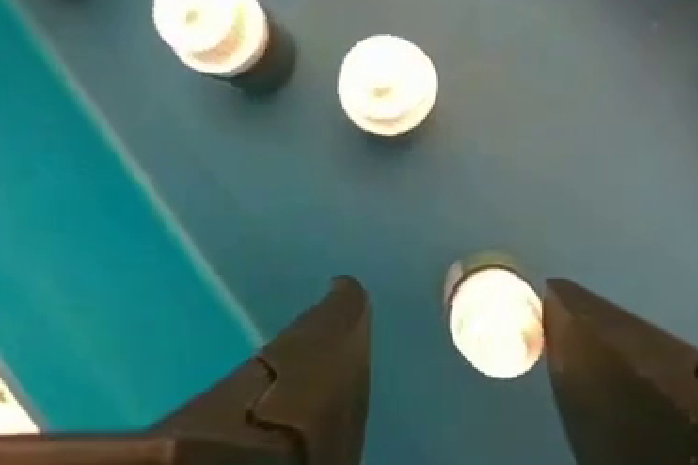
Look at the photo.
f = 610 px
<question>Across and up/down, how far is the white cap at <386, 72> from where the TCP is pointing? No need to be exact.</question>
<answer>To aim the arm at the white cap at <386, 72>, jog it 0.01 m to the left and 0.04 m up.</answer>
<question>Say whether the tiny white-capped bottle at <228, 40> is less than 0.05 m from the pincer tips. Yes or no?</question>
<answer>no</answer>
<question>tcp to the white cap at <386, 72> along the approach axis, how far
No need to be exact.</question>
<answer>Along the tool axis, the white cap at <386, 72> sits beyond the tool tip by 0.01 m.</answer>
